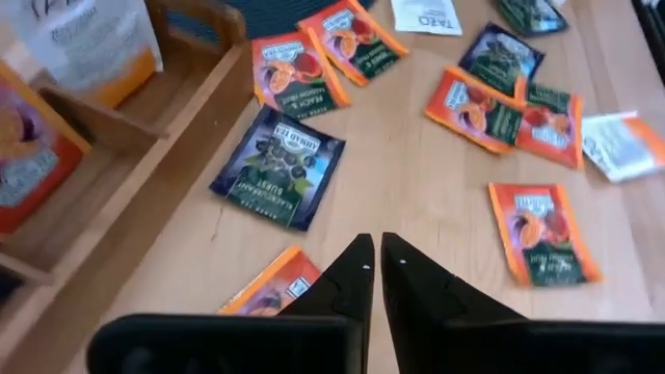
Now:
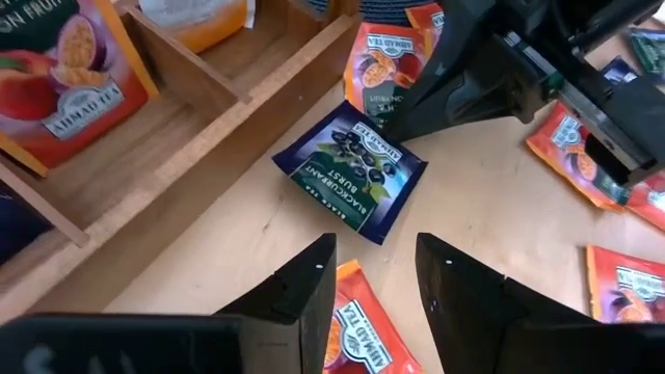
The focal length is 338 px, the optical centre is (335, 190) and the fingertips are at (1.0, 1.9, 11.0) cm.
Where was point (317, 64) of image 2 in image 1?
[222, 92]
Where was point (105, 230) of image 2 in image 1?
[69, 266]
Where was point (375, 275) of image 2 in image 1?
[315, 253]
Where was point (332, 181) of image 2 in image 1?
[261, 190]
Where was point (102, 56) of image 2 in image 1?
[30, 128]
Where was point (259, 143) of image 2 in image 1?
[189, 169]
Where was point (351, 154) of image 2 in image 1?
[274, 159]
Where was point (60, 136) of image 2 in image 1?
[10, 204]
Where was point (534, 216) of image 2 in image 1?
[443, 171]
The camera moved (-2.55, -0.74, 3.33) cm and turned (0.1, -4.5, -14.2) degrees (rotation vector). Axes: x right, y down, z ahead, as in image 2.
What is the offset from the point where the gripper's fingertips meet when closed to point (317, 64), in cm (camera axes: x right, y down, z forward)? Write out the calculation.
Match in image 1: (222, 92)
Lens distortion: small
With the camera's turn undone = (222, 92) rotated by (-0.1, 4.5, 14.2) degrees = (277, 74)
Shift in x = 277 − 317 = -40 px
Pixels from centre = 277 − 335 = -58 px
Depth = (focal length × move right − pixels from centre × move ahead) ÷ shift = (338 × (-2.55) − (-58) × 3.33) ÷ (-40) = (-861.9 − (-193.14)) ÷ (-40) = -668.76 ÷ (-40) = 16.7 cm
Right of the camera = (x − centre x) × depth ÷ focal length = (317 − 335) × 16.7 ÷ 338 = -0.9 cm
Down from the camera = (y − centre y) × depth ÷ focal length = (64 − 190) × 16.7 ÷ 338 = -6.2 cm
Offset = (right, down, depth) − fingertips = (-0.9, -6.2, 16.7) − (1.0, 1.9, 11.0) = (-1.9, -8.1, 5.7) cm
Between the fingers? no
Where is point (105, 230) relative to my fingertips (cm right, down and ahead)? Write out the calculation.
Match in image 1: (69, 266)
Lens distortion: small
With the camera's turn undone = (69, 266) rotated by (-0.1, 4.5, 14.2) degrees = (100, 202)
Shift in y = 202 − 230 = -28 px
Pixels from centre = 202 − 190 = 12 px
Depth = (focal length × move down − pixels from centre × move ahead) ÷ shift = (338 × (-0.74) − 12 × 3.33) ÷ (-28) = (-250.12 − 39.96) ÷ (-28) = -290.08 ÷ (-28) = 10.4 cm
Right of the camera = (x − centre x) × depth ÷ focal length = (105 − 335) × 10.4 ÷ 338 = -7.1 cm
Down from the camera = (y − centre y) × depth ÷ focal length = (230 − 190) × 10.4 ÷ 338 = 1.2 cm
Offset = (right, down, depth) − fingertips = (-7.1, 1.2, 10.4) − (1.0, 1.9, 11.0) = (-8.1, -0.7, -0.6) cm
Between the fingers? no
